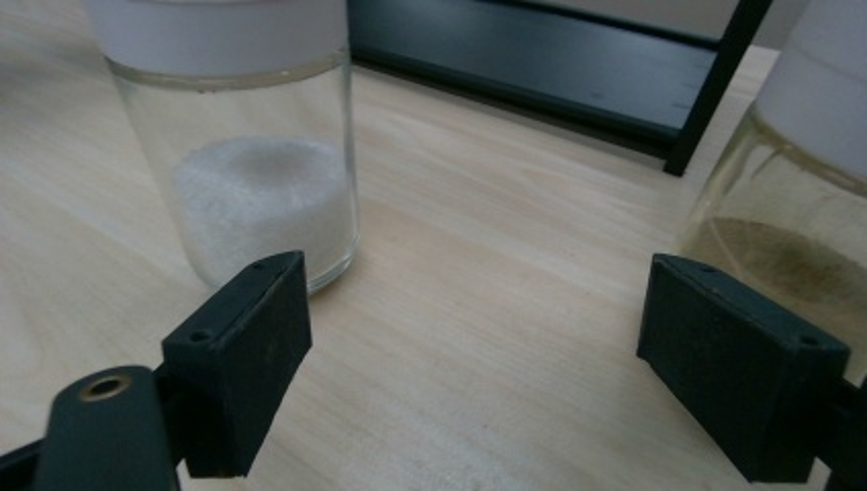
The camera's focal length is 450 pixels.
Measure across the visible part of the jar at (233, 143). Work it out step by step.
True size ≈ 5.4 cm
Endpoints: (144, 149), (352, 137)
Size in the image = sqrt((352 - 144)^2 + (149 - 137)^2) = 208 px
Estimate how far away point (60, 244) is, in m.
0.17
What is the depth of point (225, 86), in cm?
9.7
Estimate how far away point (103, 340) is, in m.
0.14
